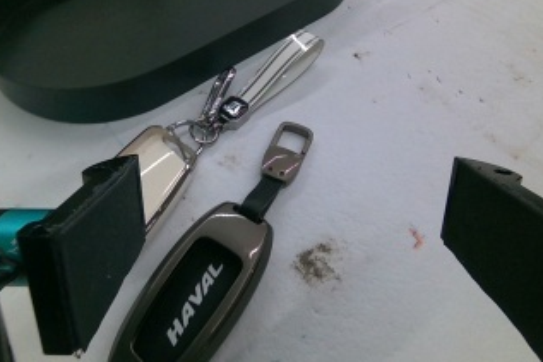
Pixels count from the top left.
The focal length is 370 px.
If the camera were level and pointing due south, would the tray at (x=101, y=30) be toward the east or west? east
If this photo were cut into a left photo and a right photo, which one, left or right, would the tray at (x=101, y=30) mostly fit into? left
